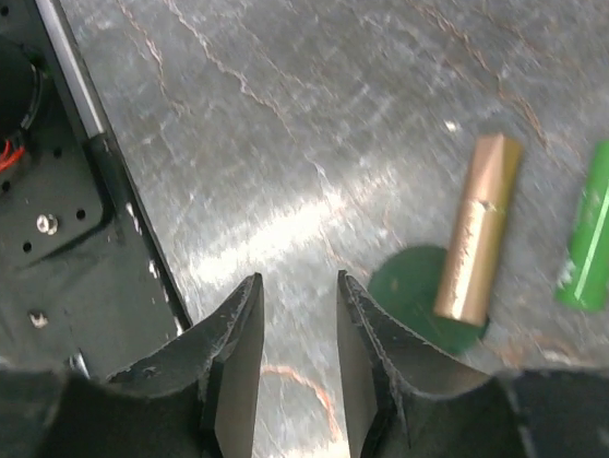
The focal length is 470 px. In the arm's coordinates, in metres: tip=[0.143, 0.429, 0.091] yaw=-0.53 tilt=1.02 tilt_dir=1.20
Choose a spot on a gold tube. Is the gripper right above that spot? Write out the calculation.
Gold tube: pixel (462, 301)
Where the gripper would land: (343, 285)
Offset right in the image ~ 0.052 m
Offset up in the image ~ -0.006 m
Image right, in the arm's axes = (cos(yaw), sin(yaw)) = (cos(-0.53), sin(-0.53)) = (0.863, -0.506)
Image up, in the arm's axes = (-sin(yaw), cos(yaw)) = (0.506, 0.863)
Move = offset right * image right + offset up * image up = 0.052 * (0.863, -0.506) + (-0.006) * (0.506, 0.863) = (0.042, -0.031) m
New position = tip + move = (0.143, 0.429) + (0.042, -0.031) = (0.185, 0.398) m
Length of the move = sqrt(0.042**2 + (-0.031)**2) = 0.052 m
Lined up (within 0.02 m)? 0.052 >= 0.02, so no
